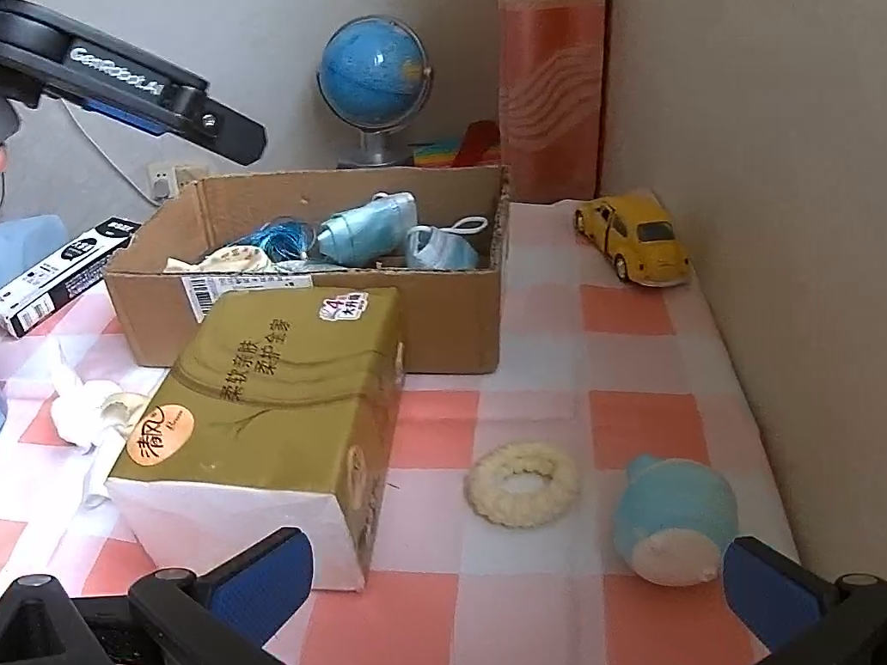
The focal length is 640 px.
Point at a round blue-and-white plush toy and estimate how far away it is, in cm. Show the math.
Location: (678, 512)
Edges: (660, 583), (693, 461)
Size in pixels = √((693 - 660)² + (583 - 461)²) = 126 px
True size ≈ 4.6 cm
Distance from the camera = focal length · true size / size in pixels = 640 · 4.6 / 126 = 23.4 cm
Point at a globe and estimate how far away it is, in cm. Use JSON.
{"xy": [372, 74], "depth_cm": 98.7}
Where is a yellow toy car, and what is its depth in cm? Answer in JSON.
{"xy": [635, 233], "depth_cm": 40.9}
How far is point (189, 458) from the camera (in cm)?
20.6
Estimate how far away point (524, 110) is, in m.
0.832
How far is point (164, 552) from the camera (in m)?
0.221
